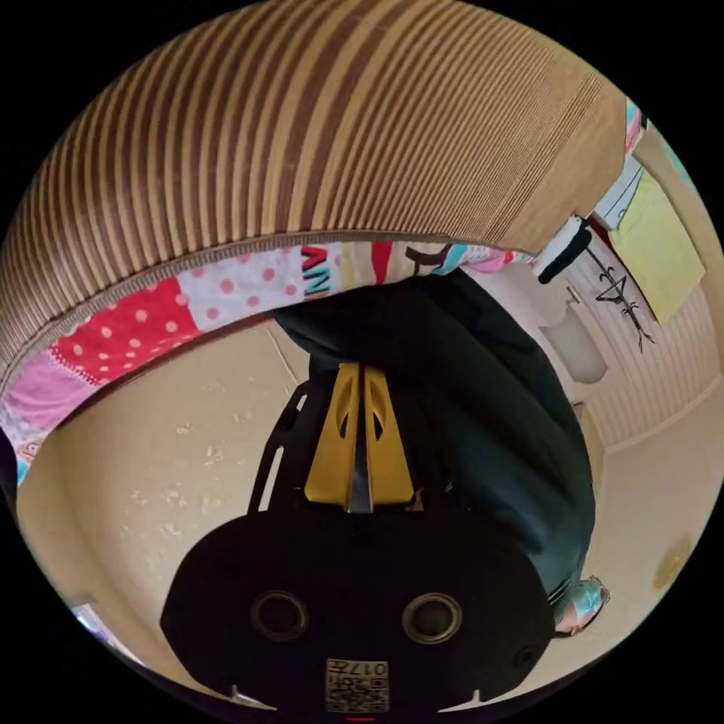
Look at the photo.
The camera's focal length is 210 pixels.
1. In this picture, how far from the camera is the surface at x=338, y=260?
About 0.091 meters
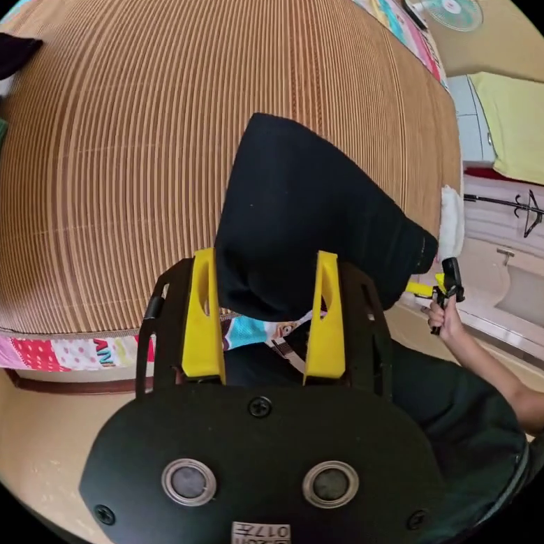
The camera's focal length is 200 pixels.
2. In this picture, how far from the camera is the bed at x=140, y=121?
About 0.152 meters
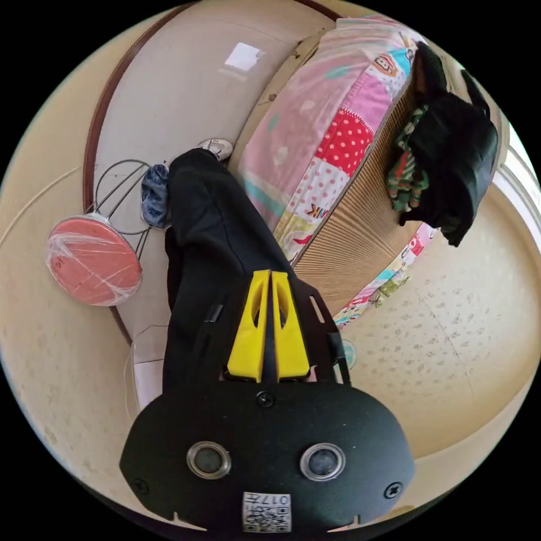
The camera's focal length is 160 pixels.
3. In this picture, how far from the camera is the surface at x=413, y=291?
About 1.164 meters
